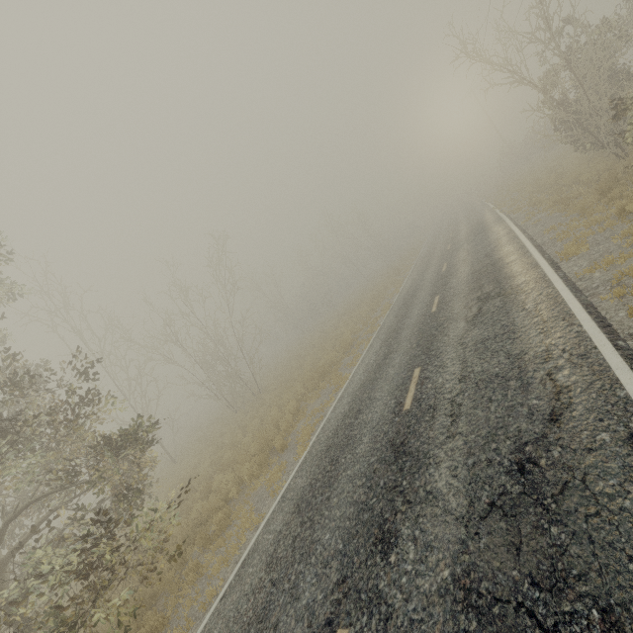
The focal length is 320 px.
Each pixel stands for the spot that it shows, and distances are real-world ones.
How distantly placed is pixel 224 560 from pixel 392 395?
549 cm

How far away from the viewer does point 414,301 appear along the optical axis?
1543cm

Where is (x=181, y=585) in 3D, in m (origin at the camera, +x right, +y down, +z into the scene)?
(-3.31, 6.59, 7.77)

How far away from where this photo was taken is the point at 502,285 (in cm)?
963

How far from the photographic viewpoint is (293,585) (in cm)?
487

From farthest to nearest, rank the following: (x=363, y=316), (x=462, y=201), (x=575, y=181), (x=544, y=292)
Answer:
(x=462, y=201) > (x=363, y=316) > (x=575, y=181) > (x=544, y=292)

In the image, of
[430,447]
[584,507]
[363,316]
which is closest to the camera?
[584,507]

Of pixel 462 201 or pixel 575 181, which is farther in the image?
pixel 462 201

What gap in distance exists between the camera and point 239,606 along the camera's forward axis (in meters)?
5.35

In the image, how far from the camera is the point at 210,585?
6.95 metres

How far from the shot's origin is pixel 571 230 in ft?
33.7

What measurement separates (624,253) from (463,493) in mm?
6789

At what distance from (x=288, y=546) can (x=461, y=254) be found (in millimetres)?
16183

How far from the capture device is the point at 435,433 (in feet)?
18.5

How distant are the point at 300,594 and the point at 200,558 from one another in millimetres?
5235

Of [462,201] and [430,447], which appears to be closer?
[430,447]

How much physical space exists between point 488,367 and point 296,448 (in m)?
6.60

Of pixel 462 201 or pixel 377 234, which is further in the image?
pixel 462 201

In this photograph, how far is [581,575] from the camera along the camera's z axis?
108 inches

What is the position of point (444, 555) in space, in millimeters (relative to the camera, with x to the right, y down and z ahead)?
(1480, 2761, 3658)

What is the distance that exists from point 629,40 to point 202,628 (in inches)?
867

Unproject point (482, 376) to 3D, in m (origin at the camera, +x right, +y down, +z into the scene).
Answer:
(3.26, 1.18, 6.23)

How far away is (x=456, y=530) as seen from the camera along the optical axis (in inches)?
150
